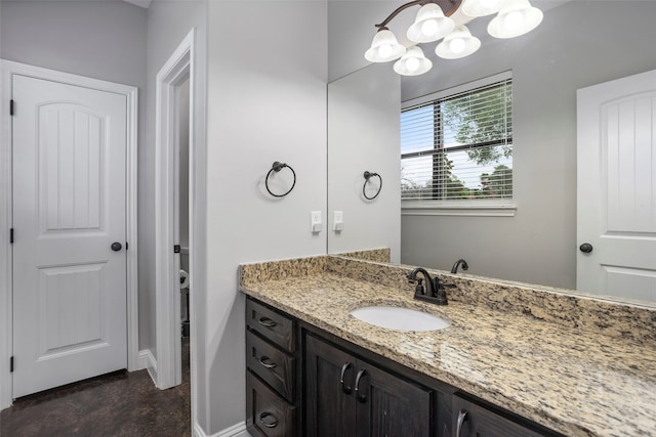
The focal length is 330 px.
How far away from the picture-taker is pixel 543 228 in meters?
1.19

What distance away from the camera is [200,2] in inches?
63.6

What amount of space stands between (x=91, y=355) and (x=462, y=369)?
2612mm

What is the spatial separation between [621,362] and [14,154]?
3045 mm

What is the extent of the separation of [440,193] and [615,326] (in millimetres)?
761

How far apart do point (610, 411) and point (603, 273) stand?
0.61 meters

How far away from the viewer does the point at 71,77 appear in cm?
224

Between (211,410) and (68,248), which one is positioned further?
(68,248)

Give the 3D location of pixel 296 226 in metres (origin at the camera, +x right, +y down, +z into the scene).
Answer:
(-0.18, 0.05, 1.88)

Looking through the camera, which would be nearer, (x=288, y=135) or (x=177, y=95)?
(x=288, y=135)

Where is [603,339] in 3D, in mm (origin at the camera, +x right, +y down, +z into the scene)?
(826, 363, 995)

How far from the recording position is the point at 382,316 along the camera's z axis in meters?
1.40

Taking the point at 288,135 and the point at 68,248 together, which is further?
the point at 68,248

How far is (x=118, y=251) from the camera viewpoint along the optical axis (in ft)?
8.01

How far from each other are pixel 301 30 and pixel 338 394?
73.8 inches

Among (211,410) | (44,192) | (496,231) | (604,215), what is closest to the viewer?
(604,215)

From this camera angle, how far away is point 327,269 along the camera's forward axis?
6.59ft

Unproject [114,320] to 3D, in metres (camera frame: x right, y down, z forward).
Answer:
(-1.57, 0.75, 2.43)

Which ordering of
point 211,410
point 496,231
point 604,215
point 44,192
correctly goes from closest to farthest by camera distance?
point 604,215
point 496,231
point 211,410
point 44,192

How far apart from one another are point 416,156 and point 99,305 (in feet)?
7.88

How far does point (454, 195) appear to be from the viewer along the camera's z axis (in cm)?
145

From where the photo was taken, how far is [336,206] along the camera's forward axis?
199 cm

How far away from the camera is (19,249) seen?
2098 millimetres
